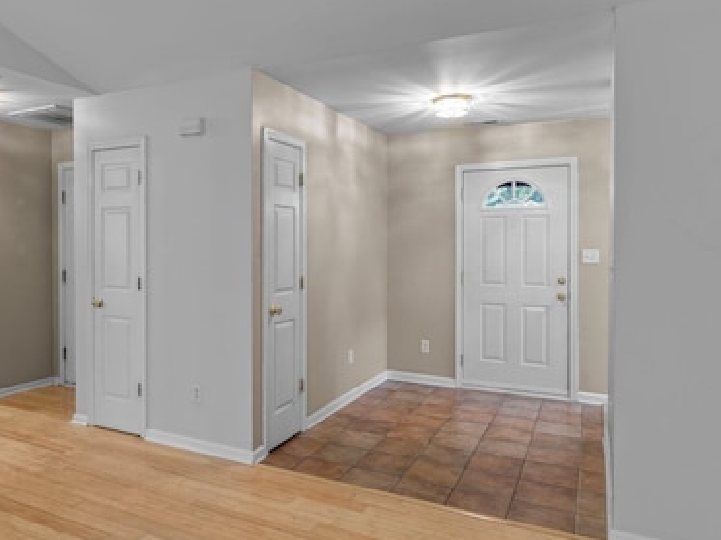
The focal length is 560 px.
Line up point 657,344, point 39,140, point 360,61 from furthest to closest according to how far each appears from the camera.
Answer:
1. point 39,140
2. point 360,61
3. point 657,344

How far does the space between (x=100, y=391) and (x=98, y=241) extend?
113 cm

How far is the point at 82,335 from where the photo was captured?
4080 mm

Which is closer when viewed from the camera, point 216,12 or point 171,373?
point 216,12

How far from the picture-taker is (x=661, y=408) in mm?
2803

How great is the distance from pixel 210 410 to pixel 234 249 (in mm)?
1093

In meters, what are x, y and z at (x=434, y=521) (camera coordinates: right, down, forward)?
(0.36, 1.28, 2.97)

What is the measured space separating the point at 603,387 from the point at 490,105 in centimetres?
271

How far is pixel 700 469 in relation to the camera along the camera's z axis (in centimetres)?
274

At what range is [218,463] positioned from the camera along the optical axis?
355 cm

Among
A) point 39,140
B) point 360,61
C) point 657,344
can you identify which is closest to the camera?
point 657,344

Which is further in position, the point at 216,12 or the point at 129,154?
the point at 129,154

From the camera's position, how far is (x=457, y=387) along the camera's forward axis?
572 cm

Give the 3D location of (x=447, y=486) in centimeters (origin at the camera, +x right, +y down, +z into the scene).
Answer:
(49, 127, 342)

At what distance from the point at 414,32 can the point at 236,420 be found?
259cm

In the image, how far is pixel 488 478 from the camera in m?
3.58

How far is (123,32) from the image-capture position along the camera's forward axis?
3.21m

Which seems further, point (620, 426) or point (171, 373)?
point (171, 373)

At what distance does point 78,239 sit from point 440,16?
3.02m

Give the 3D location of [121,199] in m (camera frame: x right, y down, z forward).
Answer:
(-1.76, -0.52, 3.89)

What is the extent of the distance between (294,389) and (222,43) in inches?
95.8

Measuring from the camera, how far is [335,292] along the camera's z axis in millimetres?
4778

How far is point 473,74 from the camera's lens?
3.80 metres
